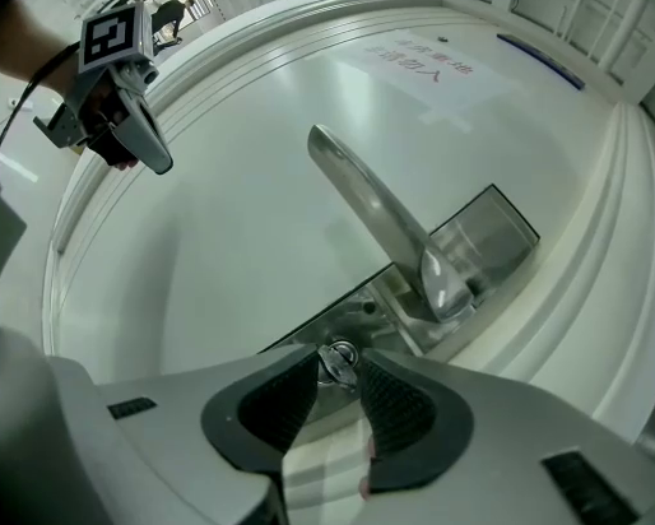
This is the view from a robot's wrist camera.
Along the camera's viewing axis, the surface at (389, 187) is 163 mm out.
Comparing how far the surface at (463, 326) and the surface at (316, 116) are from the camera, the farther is the surface at (316, 116).
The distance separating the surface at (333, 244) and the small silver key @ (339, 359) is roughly 93 mm.
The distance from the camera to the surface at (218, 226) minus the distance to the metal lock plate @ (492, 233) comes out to 70 mm.
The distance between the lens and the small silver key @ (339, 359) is 137 mm.
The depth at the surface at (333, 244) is 162 mm.
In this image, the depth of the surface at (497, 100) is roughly 160 mm.
